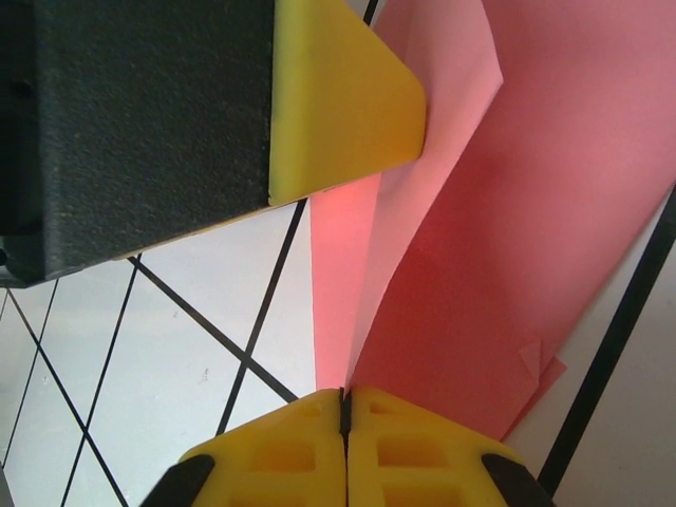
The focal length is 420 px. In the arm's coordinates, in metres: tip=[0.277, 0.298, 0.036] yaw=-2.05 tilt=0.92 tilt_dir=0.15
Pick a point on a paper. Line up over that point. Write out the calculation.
Paper: at (564, 169)
Where the gripper would land: (404, 401)
Error right in the picture ≈ 0.047 m
Error up in the picture ≈ 0.053 m
Picture right, in the arm's axes = (cos(yaw), sin(yaw)) = (cos(-2.05), sin(-2.05)) = (-0.461, -0.887)
Picture up, in the arm's axes = (-sin(yaw), cos(yaw)) = (0.887, -0.461)
Move = error right × picture right + error up × picture up = 0.047 × (-0.461, -0.887) + 0.053 × (0.887, -0.461) = (0.025, -0.066) m
New position = tip + move = (0.277, 0.298) + (0.025, -0.066) = (0.302, 0.232) m
Length of the move = √(0.025² + (-0.066)²) = 0.071 m
Lined up before the move (within 0.02 m)? 0.071 ≥ 0.02, so no
